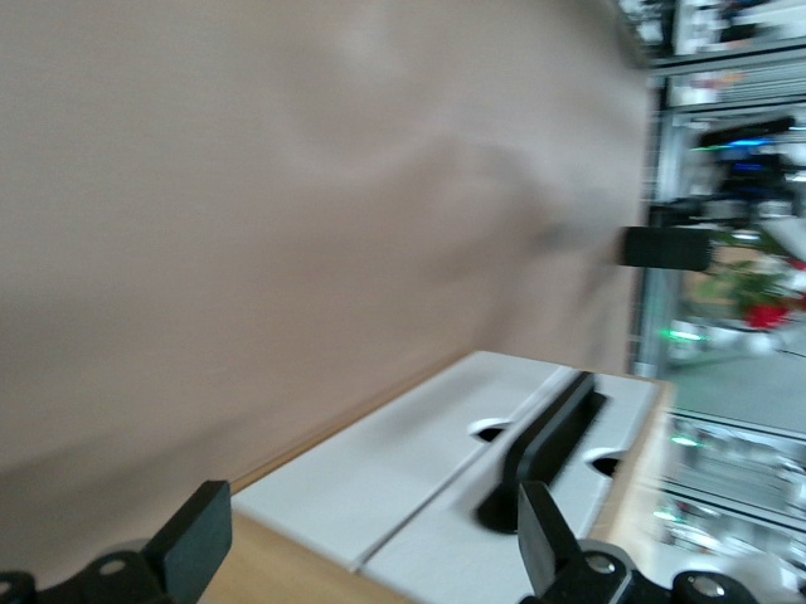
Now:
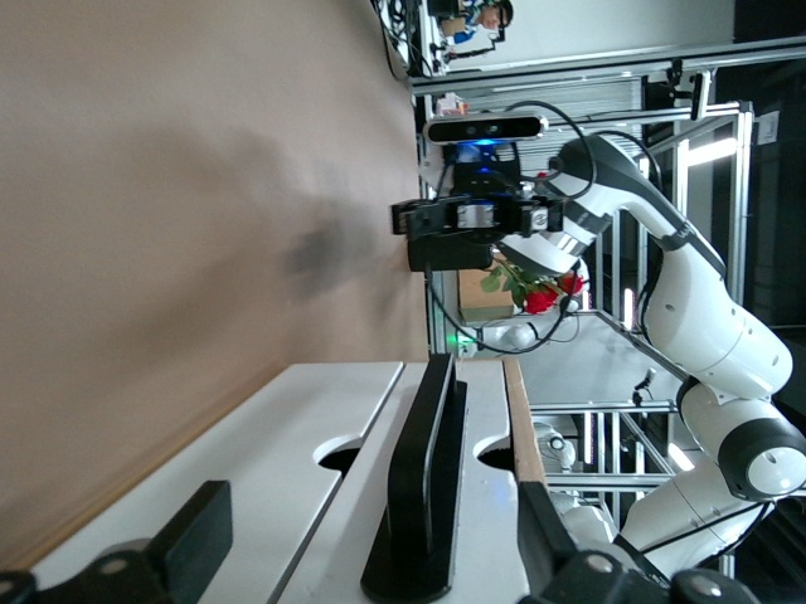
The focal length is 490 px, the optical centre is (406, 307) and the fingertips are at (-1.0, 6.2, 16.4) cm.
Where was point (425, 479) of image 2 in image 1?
[523, 462]
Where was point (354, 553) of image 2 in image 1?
[477, 494]
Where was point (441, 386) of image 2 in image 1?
[567, 398]
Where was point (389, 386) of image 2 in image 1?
[542, 386]
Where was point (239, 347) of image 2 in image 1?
[437, 331]
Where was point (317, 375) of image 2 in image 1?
[491, 364]
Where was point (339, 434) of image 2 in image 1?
[491, 416]
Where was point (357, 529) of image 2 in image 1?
[483, 481]
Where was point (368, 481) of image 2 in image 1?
[500, 454]
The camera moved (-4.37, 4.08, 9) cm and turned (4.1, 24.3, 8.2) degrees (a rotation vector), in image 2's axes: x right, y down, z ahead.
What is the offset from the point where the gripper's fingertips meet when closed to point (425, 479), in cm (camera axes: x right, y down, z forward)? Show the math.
Match in image 1: (523, 462)
Lens distortion: small
With the camera's turn undone = (523, 462) rotated by (-4.1, -24.3, -8.2) degrees = (337, 495)
Parallax in x = 337 - 425 = -88 px
Pixels from centre = 337 - 406 = -69 px
Depth = (focal length * move right - pixels from centre * move ahead) / parallax = (490 * (-4.37) - (-69) * 9) / (-88) = (-2141.3 - (-621)) / (-88) = -1520.3 / (-88) = 17.3 cm
Right of the camera = (x - centre x) * depth / focal length = (425 - 406) * 17.3 / 490 = 0.7 cm
Down from the camera = (y - centre y) * depth / focal length = (479 - 307) * 17.3 / 490 = 6.1 cm
Offset = (right, down, depth) - fingertips = (0.7, 6.1, 17.3) - (-1.0, 6.2, 16.4) = (1.7, -0.1, 0.9) cm
Between the fingers? maybe
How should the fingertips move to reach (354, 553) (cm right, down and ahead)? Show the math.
Match in image 1: (477, 494)
Lens distortion: small
With the camera's turn undone = (477, 494) rotated by (-4.1, -24.3, -8.2) degrees = (295, 542)
Parallax in x = 295 - 354 = -59 px
Pixels from centre = 295 - 406 = -111 px
Depth = (focal length * move right - pixels from centre * move ahead) / parallax = (490 * (-4.37) - (-111) * 9) / (-59) = (-2141.3 - (-999)) / (-59) = -1142.3 / (-59) = 19.4 cm
Right of the camera = (x - centre x) * depth / focal length = (354 - 406) * 19.4 / 490 = -2.1 cm
Down from the camera = (y - centre y) * depth / focal length = (553 - 307) * 19.4 / 490 = 9.7 cm
Offset = (right, down, depth) - fingertips = (-2.1, 9.7, 19.4) - (-1.0, 6.2, 16.4) = (-1.1, 3.5, 3.0) cm
Between the fingers? no
